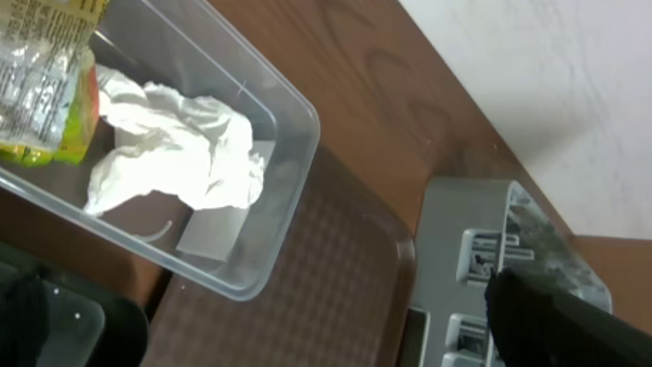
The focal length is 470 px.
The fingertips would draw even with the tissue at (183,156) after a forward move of 17.8 cm.
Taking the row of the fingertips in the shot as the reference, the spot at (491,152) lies above it.
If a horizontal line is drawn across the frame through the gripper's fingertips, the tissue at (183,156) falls above it.
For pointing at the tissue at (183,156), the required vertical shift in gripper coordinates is down.
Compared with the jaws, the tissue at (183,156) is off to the left.
